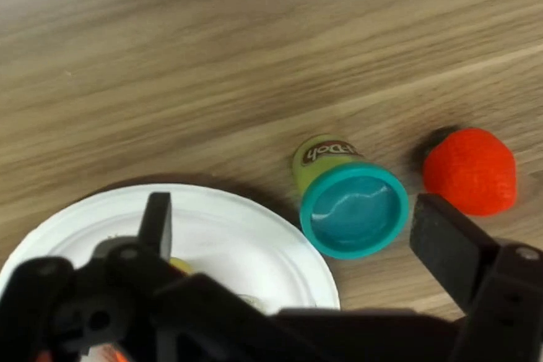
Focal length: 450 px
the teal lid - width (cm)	5.0
